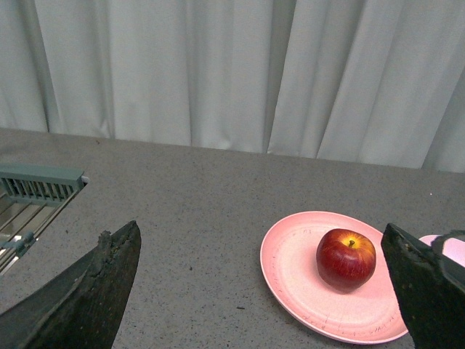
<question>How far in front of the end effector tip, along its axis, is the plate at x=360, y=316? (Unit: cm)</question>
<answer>about 15.9 centimetres</answer>
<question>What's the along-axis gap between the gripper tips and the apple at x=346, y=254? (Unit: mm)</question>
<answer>about 199 millimetres</answer>
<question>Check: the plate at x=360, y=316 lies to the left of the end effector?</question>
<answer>no</answer>
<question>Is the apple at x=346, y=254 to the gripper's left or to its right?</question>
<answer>right</answer>
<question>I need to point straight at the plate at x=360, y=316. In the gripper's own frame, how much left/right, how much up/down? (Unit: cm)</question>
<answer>16.0 centimetres to the right / 28.1 centimetres down</answer>
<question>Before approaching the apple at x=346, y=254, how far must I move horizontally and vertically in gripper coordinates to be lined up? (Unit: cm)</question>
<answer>13.9 centimetres to the right / 20.7 centimetres down</answer>
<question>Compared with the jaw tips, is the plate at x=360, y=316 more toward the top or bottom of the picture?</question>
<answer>bottom</answer>
